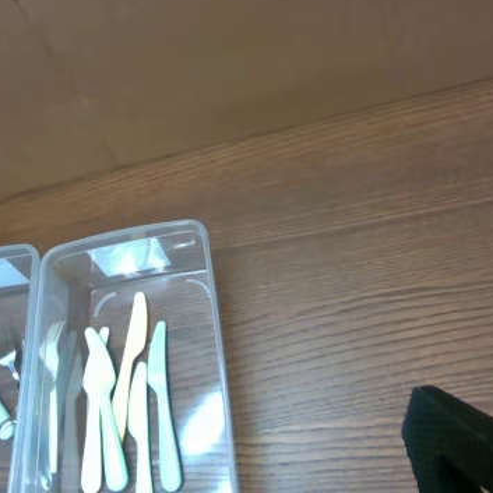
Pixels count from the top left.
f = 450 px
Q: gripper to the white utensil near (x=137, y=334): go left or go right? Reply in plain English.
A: Looks like left.
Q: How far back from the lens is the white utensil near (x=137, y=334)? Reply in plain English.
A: 52.0 cm.
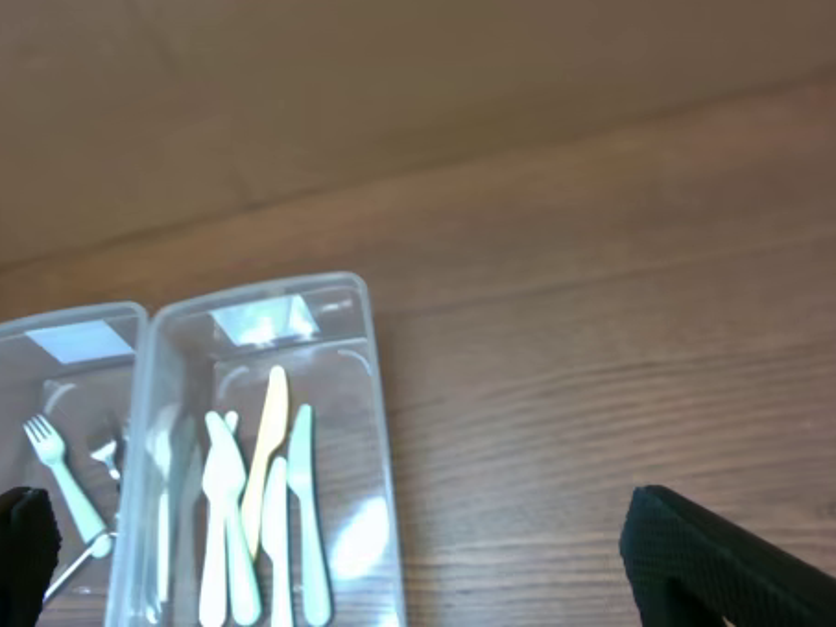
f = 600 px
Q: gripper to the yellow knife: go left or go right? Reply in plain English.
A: Looks like left.
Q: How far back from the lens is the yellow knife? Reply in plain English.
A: 52.7 cm.
